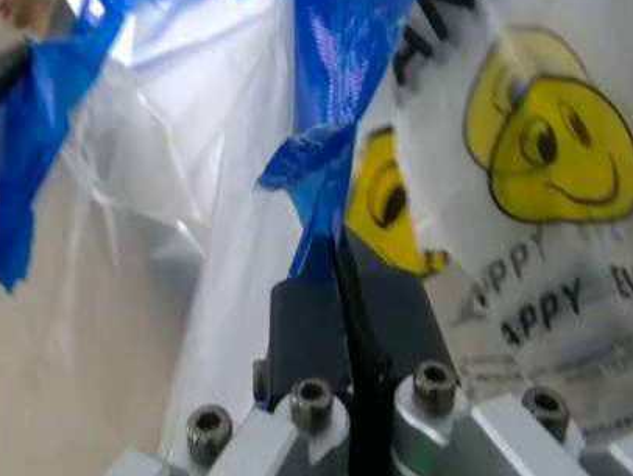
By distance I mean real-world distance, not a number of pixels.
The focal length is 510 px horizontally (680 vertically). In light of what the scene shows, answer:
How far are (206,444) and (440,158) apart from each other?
236mm

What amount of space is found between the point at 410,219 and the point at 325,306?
0.21m

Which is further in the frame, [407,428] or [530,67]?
[530,67]

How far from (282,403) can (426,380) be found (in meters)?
0.03

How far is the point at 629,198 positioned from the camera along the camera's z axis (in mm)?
212

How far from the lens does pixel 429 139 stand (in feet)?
0.96

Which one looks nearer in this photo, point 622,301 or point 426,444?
point 426,444

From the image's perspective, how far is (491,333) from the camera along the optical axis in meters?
0.31

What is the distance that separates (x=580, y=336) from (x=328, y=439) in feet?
0.78

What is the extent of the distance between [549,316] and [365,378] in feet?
0.72

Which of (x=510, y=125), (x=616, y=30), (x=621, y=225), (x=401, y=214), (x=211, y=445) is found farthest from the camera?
(x=401, y=214)

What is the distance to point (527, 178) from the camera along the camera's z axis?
27.0 centimetres

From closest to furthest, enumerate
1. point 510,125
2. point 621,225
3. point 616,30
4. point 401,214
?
point 616,30 → point 621,225 → point 510,125 → point 401,214

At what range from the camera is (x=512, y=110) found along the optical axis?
263 mm

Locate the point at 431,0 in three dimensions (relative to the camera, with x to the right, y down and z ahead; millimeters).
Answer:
(58, -91, 267)

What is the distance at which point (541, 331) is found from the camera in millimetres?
289

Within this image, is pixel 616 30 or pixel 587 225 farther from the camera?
pixel 587 225

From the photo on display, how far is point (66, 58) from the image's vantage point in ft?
0.66

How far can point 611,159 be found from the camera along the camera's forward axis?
211mm

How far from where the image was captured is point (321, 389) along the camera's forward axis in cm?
9.0

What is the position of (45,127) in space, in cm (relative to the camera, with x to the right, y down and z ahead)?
(-10.9, -3.3, 19.7)

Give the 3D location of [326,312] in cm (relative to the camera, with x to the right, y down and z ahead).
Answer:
(0.2, 1.2, 11.3)

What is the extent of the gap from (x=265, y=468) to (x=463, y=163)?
9.48 inches
